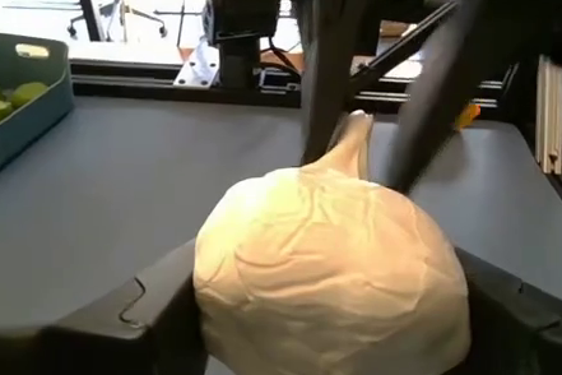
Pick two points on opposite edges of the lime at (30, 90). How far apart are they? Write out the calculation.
Real size ≈ 4.0 cm
Edges: (12, 101), (42, 83)
Size in pixels = √((42 − 12)² + (101 − 83)²) = 35 px
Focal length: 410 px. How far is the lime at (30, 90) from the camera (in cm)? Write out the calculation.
Distance from the camera = focal length × real size ÷ size in pixels = 410 × 4.0 ÷ 35 = 46.9 cm
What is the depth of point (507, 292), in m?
0.068
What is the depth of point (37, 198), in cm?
39.9
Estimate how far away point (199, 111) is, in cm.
52.6
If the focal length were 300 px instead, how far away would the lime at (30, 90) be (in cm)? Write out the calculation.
Distance from the camera = focal length × real size ÷ size in pixels = 300 × 4.0 ÷ 35 = 34.3 cm
